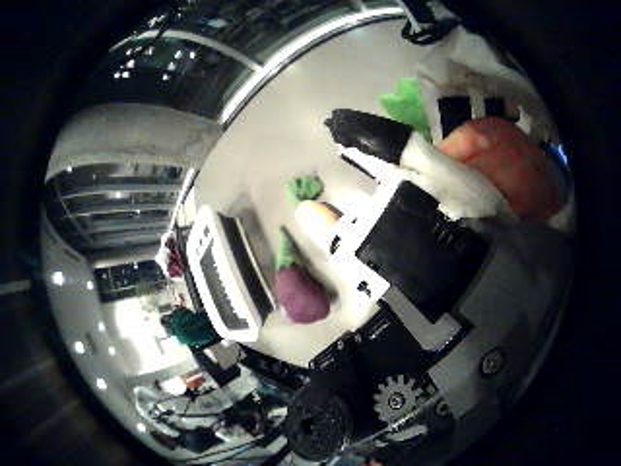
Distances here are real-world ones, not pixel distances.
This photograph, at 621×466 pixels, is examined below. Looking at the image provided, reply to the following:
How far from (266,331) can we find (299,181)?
491mm

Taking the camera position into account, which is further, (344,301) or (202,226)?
(202,226)

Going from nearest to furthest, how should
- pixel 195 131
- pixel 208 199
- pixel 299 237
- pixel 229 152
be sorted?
pixel 299 237 → pixel 229 152 → pixel 208 199 → pixel 195 131

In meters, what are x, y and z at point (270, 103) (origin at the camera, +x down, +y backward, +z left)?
(-0.384, -0.348, 0.112)

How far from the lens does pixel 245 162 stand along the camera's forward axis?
0.420 m

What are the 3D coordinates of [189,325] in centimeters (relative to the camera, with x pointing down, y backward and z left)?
(127.0, -136.0, 157.6)

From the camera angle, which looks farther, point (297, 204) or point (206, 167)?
point (206, 167)

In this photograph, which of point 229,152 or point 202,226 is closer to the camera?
point 202,226

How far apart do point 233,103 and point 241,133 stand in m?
1.380

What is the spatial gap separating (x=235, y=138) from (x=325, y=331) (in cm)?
66.9

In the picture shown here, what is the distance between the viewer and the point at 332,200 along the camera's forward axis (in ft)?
0.917

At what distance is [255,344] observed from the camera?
0.501 m

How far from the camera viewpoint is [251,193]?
41.0 centimetres

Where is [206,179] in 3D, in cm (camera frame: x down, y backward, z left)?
(-24.2, -59.5, 48.6)

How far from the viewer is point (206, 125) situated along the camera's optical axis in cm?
108.3

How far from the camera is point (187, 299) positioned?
1288 millimetres

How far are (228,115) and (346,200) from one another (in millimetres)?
1785

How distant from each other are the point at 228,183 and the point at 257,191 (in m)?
0.182

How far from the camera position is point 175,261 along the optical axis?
3.941 ft

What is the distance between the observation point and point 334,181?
27.4cm

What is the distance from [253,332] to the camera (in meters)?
0.265

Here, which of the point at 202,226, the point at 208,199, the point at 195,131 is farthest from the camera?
the point at 195,131

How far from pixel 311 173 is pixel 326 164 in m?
0.040
